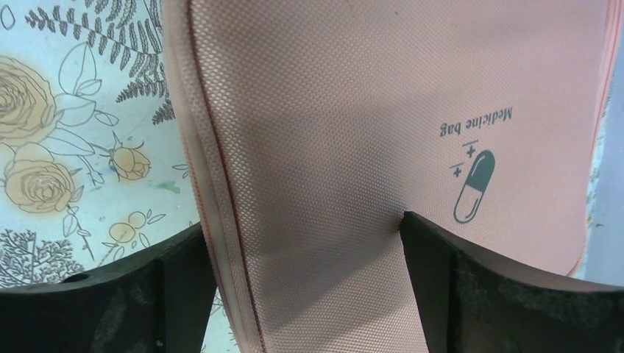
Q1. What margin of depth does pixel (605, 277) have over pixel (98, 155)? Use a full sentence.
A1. The offset in depth of pixel (605, 277) relative to pixel (98, 155) is 32 centimeters.

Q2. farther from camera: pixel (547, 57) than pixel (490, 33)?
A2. Yes

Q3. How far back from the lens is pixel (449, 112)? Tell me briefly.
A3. The distance from the camera to pixel (449, 112) is 14 centimeters.

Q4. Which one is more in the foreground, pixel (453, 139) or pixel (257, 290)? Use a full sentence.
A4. Between pixel (453, 139) and pixel (257, 290), the one that comes first in depth is pixel (257, 290).

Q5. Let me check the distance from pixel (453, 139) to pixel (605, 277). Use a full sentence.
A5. Measured point to point, pixel (453, 139) and pixel (605, 277) are 54 centimeters apart.

